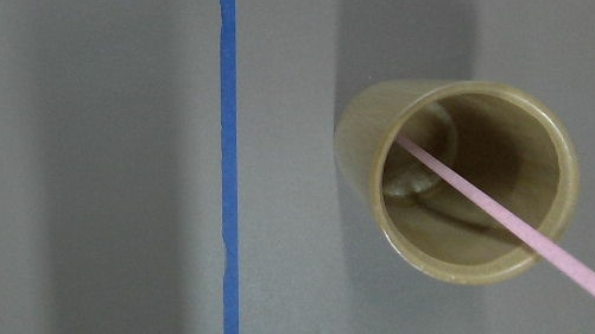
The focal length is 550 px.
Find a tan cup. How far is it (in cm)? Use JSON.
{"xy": [487, 130], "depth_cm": 29.2}
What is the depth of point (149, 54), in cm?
35.0
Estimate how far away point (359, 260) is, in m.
0.353
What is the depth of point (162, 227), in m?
0.357
